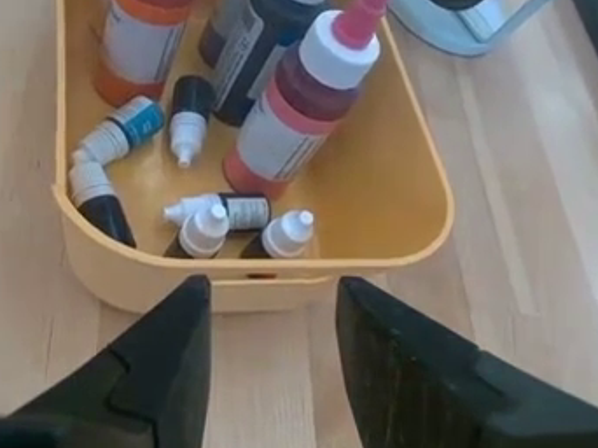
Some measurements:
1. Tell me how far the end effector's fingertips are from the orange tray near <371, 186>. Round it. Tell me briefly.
roughly 6 inches
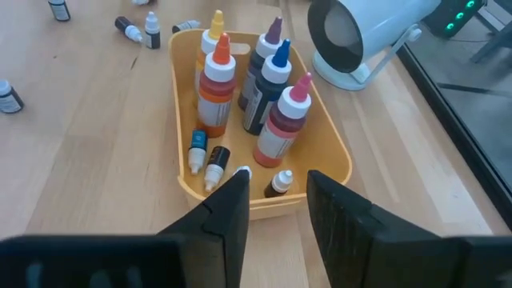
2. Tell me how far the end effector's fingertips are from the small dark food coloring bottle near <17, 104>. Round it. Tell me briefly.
roughly 12 inches
